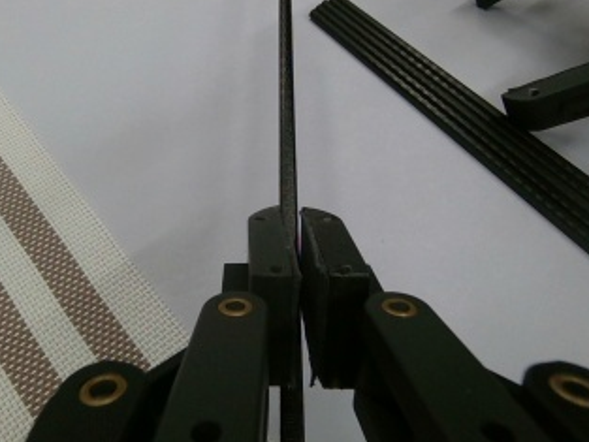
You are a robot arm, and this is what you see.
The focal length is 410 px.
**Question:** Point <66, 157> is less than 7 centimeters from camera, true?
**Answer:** no

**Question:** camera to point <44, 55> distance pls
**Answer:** The depth is 16.8 centimeters.

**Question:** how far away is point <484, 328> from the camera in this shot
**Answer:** About 14.7 centimeters.

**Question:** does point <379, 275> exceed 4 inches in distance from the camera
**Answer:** yes

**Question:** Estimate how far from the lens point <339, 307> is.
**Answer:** Somewhere near 7.7 centimeters.

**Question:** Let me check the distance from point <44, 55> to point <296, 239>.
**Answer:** Somewhere around 15.1 centimeters.

